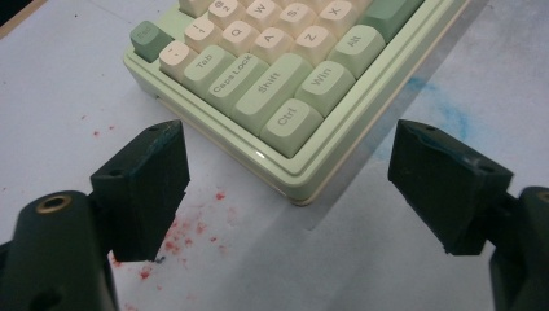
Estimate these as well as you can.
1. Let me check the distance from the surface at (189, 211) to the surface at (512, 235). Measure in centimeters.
12.5 centimeters
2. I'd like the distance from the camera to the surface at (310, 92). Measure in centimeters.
11.7 centimeters
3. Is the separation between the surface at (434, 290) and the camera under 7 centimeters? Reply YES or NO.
NO
